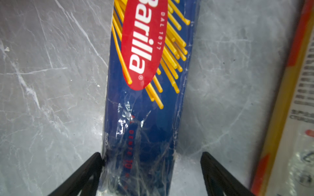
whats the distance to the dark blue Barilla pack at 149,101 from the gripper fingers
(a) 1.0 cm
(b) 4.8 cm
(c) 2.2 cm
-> b
